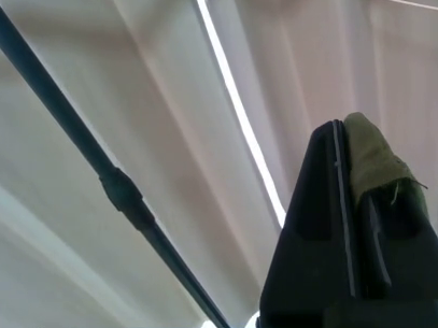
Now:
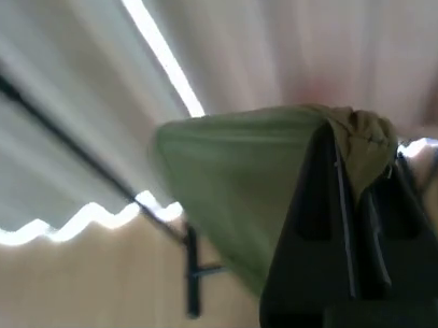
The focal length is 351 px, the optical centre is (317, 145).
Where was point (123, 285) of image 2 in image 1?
out of view
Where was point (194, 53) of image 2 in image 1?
[292, 161]
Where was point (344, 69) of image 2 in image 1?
[432, 160]
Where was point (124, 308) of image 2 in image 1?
out of view
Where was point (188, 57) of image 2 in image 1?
[286, 166]
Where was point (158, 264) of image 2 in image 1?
out of view
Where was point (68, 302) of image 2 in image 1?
out of view
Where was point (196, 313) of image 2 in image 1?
out of view
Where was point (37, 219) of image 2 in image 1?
out of view
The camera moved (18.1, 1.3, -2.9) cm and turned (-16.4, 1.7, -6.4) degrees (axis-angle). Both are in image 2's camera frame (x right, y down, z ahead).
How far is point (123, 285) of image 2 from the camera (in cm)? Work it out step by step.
Match in image 1: out of view, so can't triangulate
Depth ~ 106.7 cm
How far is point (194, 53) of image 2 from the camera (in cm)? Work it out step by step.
Match in image 1: (292, 161)
Lens distortion: small
With the camera's turn undone = (292, 161) rotated by (16.4, -1.7, 6.4) degrees = (285, 55)
Disparity in x = 285 - 194 = 91 px
Pixels from centre = 285 - 317 = -32 px
Depth = (focal length * move right - pixels from centre * move ahead) / disparity = (351 * 18.1 - (-32) * (-2.9)) / 91 = (6353.1 - 92.8) / 91 = 6260.3 / 91 = 68.8 cm
